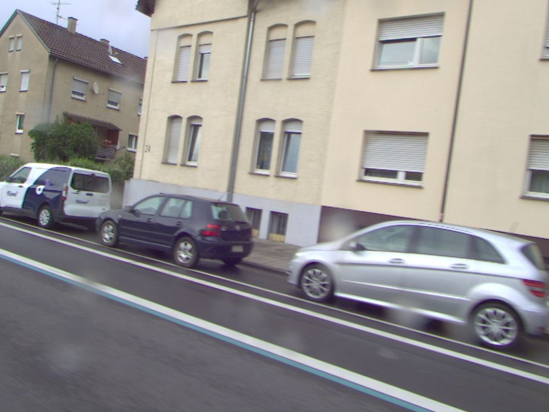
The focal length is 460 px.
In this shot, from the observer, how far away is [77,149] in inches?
1067

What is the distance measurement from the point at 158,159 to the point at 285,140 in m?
5.88

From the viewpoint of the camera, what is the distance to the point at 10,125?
30.6 meters

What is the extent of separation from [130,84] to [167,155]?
17421mm

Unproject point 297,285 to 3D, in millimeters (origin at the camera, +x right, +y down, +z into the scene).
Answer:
(403, 1342, 8215)

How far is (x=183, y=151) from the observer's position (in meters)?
17.9

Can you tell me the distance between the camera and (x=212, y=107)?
17123mm

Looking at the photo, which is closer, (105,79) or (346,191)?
(346,191)

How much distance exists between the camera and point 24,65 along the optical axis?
98.2 ft

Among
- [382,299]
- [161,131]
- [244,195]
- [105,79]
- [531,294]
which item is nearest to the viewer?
[531,294]

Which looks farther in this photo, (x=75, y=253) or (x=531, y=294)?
(x=75, y=253)

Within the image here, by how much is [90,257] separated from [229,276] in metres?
2.82

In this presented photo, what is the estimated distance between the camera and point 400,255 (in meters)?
7.29

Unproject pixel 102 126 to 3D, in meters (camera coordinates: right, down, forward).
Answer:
(-11.64, -5.16, 30.78)

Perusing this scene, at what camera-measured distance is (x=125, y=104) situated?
3333 cm

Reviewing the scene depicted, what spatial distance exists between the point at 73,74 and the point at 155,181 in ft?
51.2

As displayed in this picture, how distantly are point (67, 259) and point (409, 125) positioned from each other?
31.0 feet

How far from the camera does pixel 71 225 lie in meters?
14.4

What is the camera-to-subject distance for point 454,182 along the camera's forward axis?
12.2m

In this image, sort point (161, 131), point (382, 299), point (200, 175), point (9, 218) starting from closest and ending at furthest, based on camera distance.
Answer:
1. point (382, 299)
2. point (9, 218)
3. point (200, 175)
4. point (161, 131)

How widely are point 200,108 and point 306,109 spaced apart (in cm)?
462

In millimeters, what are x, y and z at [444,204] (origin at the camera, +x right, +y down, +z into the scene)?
(4470, -45, 12381)
